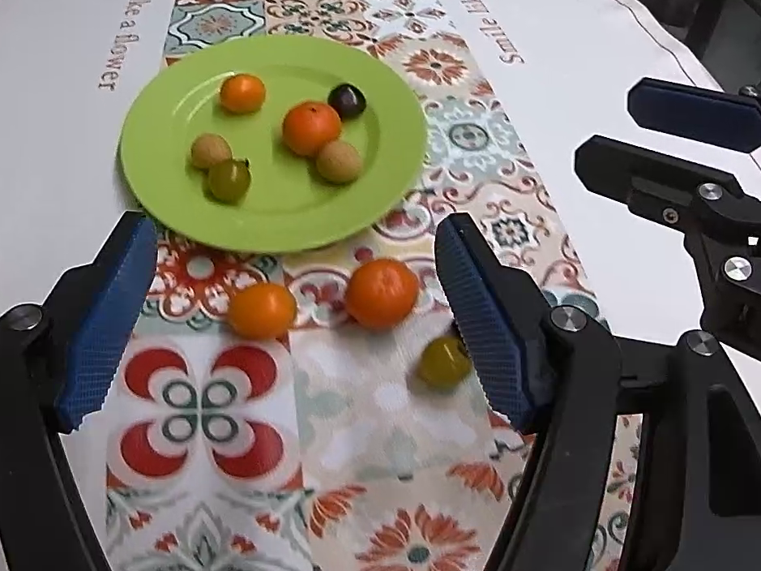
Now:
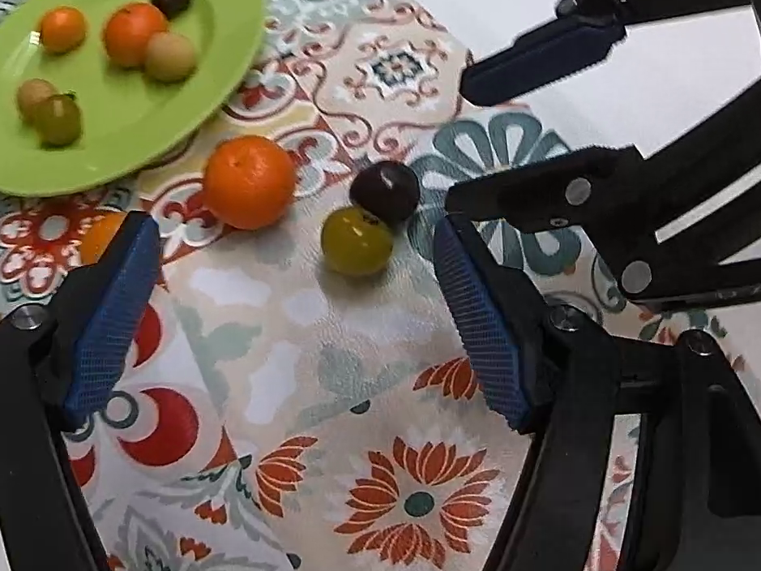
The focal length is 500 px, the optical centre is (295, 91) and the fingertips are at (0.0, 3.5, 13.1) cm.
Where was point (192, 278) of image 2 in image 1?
[311, 348]
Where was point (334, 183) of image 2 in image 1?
[438, 311]
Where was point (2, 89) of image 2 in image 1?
[174, 125]
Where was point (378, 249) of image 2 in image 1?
[460, 372]
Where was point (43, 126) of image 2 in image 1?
[214, 180]
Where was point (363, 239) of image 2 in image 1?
[453, 363]
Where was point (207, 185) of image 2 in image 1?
[351, 286]
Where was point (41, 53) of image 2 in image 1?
[215, 105]
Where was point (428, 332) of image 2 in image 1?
[470, 440]
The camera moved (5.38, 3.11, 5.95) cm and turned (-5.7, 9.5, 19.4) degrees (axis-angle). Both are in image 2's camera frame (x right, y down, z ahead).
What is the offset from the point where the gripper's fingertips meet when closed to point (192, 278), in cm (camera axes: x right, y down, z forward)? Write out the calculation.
Same point in image 1: (311, 348)
Lens distortion: too large to triangulate
Depth by eye ≈ 20.0 cm
Right of the camera ≈ -4.4 cm
Down from the camera ≈ 8.0 cm
Offset = (right, down, depth) − fingertips = (-4.4, 8.0, 20.0) − (0.0, 3.5, 13.1) = (-4.4, 4.5, 6.9) cm
If I closed now, would that point be between the fingertips? no
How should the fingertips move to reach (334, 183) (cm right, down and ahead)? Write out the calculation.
Same point in image 1: (438, 311)
Lens distortion: too large to triangulate
Depth by eye ≈ 22.3 cm
Right of the camera = (x − centre x) × depth ÷ focal length = (334 − 295) × 22.3 ÷ 500 = 1.7 cm
Down from the camera = (y − centre y) × depth ÷ focal length = (183 − 91) × 22.3 ÷ 500 = 4.1 cm
Offset = (right, down, depth) − fingertips = (1.7, 4.1, 22.3) − (0.0, 3.5, 13.1) = (1.7, 0.6, 9.2) cm
If I closed now, would that point be between the fingertips? no
